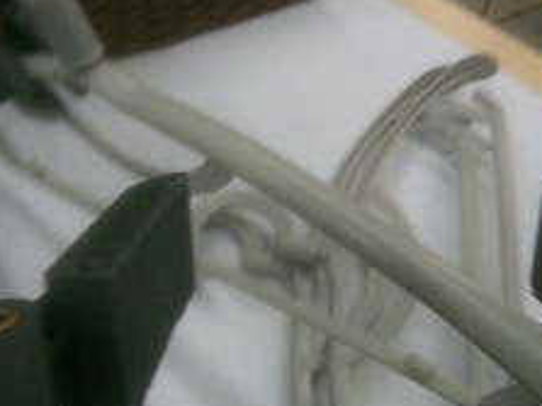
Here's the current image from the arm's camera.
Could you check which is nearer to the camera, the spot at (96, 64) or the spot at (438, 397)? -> the spot at (96, 64)
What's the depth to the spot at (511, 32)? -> 1816mm
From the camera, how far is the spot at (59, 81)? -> 211mm
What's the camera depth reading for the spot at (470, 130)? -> 366mm
